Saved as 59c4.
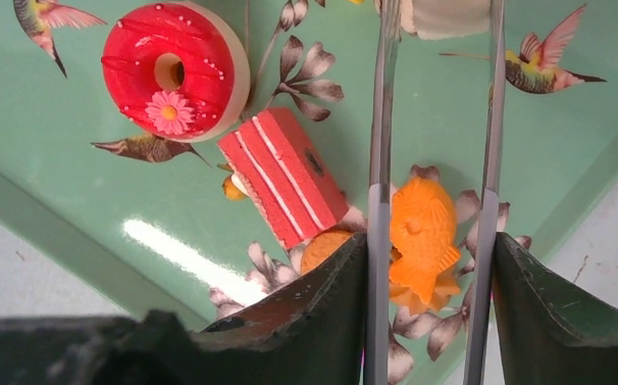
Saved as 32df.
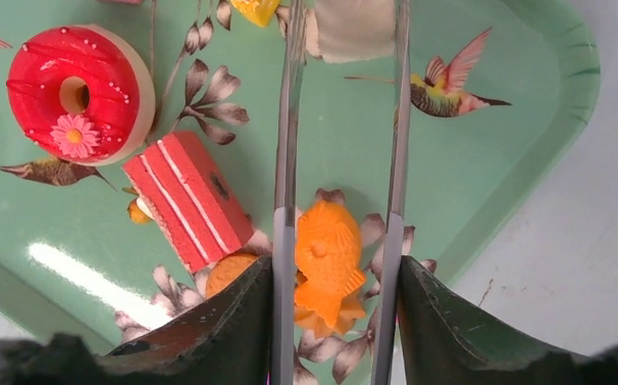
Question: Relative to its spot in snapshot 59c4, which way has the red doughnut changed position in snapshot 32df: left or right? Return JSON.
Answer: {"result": "left"}

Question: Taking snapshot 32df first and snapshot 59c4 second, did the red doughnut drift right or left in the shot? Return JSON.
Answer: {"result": "right"}

